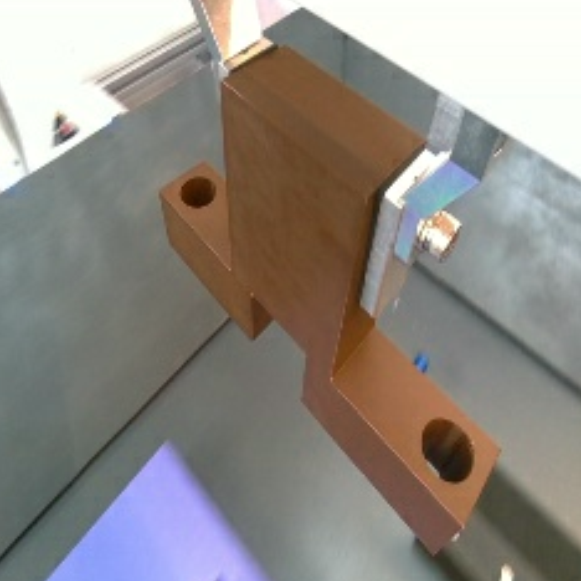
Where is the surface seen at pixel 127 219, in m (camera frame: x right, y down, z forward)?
(-0.172, -0.056, 0.409)

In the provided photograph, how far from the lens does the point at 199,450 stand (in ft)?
1.319

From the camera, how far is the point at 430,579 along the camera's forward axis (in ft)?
1.136

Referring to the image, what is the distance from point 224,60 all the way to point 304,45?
0.424m

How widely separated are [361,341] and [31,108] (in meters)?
0.462

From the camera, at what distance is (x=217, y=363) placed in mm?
453

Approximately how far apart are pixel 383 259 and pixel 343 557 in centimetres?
30.3

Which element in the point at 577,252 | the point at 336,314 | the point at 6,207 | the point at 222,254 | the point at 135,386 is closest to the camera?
the point at 336,314

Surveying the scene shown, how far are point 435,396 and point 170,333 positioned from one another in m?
0.335

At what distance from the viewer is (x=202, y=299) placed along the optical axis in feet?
1.507

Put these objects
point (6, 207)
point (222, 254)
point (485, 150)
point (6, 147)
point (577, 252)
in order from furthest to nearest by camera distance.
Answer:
point (6, 147) → point (577, 252) → point (6, 207) → point (222, 254) → point (485, 150)

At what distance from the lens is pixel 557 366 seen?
0.445 meters

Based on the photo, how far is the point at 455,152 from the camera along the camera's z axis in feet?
0.315

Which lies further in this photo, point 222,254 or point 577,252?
point 577,252

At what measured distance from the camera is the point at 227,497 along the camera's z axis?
379mm

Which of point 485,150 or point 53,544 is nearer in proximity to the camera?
point 485,150

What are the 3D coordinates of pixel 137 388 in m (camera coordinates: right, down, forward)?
(-0.165, 0.079, 0.415)

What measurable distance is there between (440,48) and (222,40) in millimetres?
91

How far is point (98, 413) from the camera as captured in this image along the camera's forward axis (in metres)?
0.391

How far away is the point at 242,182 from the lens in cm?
15.2

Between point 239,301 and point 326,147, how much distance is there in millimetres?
97

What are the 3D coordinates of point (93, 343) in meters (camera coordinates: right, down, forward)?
(-0.200, 0.041, 0.389)

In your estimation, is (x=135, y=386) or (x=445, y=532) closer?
(x=445, y=532)
